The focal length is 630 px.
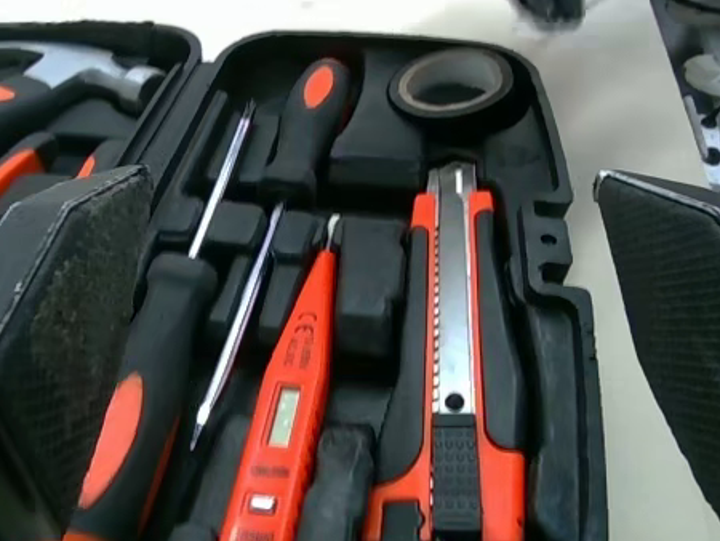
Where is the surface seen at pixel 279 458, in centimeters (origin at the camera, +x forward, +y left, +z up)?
(15.8, 2.0, -4.6)

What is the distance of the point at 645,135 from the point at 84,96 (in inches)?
9.69

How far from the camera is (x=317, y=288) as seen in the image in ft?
0.642

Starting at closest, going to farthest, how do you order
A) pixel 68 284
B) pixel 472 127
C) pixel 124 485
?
pixel 68 284 < pixel 124 485 < pixel 472 127

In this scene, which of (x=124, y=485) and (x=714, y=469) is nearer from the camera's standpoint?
(x=714, y=469)

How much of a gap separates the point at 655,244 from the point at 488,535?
8.5cm

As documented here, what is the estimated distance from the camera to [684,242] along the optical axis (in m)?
0.078

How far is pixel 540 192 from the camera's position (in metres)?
0.208

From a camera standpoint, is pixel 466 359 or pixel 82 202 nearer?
pixel 82 202

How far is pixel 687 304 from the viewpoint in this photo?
7.8cm

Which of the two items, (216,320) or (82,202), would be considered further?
(216,320)

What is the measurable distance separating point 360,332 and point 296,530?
0.055 metres

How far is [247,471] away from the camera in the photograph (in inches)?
6.14

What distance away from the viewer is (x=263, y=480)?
0.154 meters

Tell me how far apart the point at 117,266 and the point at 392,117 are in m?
0.169

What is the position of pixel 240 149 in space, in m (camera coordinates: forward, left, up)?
(0.235, 0.045, 0.045)

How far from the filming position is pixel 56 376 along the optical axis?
0.217ft

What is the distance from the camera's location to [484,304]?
0.184 meters

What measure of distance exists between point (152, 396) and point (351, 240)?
0.243 ft

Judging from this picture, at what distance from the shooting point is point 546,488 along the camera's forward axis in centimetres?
14.8

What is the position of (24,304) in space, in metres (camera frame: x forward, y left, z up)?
(0.060, 0.032, -0.003)

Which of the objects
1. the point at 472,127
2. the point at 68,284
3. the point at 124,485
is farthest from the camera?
the point at 472,127

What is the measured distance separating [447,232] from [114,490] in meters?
0.118
